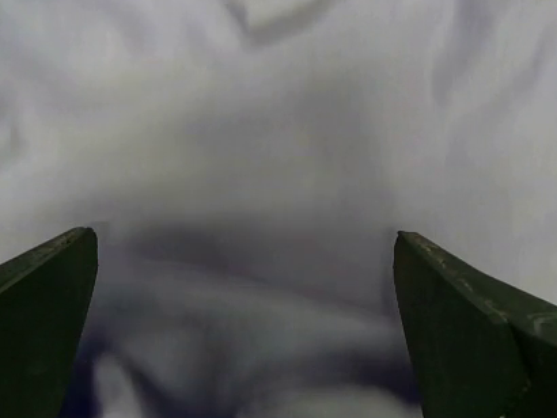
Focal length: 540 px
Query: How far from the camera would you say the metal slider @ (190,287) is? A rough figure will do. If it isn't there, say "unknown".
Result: unknown
